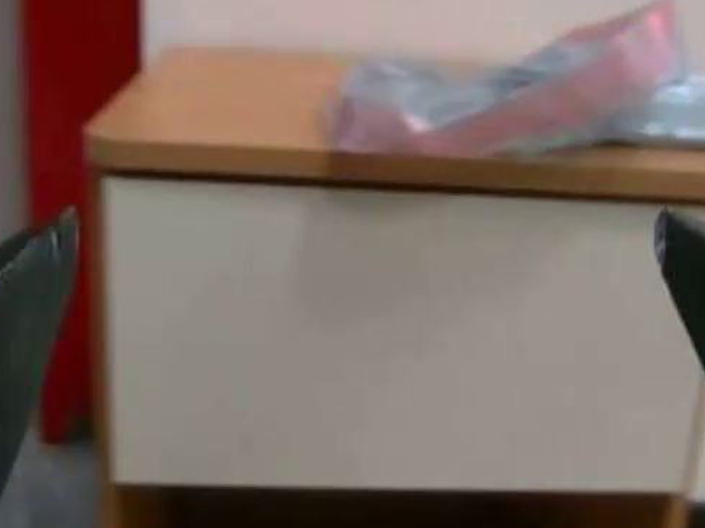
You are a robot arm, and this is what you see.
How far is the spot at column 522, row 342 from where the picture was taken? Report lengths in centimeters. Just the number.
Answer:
42.8
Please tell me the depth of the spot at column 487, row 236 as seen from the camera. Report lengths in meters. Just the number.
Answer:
0.406
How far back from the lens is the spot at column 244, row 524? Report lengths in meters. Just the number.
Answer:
0.747
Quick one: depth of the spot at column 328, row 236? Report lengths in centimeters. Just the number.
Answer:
39.5
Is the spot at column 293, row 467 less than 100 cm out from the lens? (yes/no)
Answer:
Yes
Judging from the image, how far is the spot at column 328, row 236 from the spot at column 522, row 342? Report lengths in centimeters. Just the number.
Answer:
12.7
